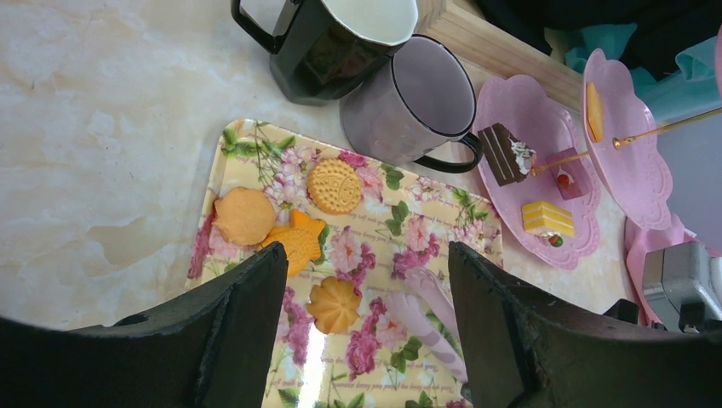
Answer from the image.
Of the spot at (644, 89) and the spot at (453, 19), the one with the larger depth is the spot at (644, 89).
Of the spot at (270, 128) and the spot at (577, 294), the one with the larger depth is the spot at (577, 294).
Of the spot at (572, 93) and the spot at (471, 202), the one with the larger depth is the spot at (572, 93).
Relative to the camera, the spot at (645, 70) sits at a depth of 51 centimeters.
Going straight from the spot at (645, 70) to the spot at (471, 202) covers 35 centimeters.
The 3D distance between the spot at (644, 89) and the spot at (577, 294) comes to 30 centimeters.
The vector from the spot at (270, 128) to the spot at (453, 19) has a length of 25 centimeters.
